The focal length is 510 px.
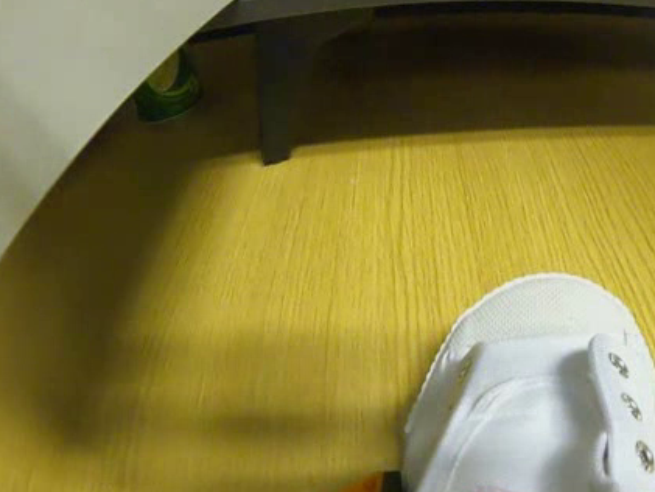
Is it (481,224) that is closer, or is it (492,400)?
(492,400)

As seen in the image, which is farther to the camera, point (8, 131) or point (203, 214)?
point (203, 214)

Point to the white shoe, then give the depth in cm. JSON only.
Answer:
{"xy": [540, 449], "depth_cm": 10.8}

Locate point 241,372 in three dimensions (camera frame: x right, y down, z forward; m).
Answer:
(-0.039, 0.063, 0.211)

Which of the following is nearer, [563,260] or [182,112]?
[563,260]

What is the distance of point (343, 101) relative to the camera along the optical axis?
14.35 inches

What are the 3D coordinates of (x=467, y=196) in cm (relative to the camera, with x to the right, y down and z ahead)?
(7.7, -3.1, 26.5)

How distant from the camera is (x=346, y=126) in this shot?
0.337m

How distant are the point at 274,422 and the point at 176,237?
0.145 metres

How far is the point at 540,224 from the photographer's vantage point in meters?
0.240

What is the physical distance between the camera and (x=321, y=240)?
26.2cm

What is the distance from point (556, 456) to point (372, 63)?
1.284 feet

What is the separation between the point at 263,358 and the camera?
0.705ft

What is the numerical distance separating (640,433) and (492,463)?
42 millimetres

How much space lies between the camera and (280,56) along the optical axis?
10.74 inches

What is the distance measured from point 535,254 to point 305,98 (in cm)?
23.8

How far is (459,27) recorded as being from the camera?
454mm

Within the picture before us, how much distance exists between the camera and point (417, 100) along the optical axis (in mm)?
349
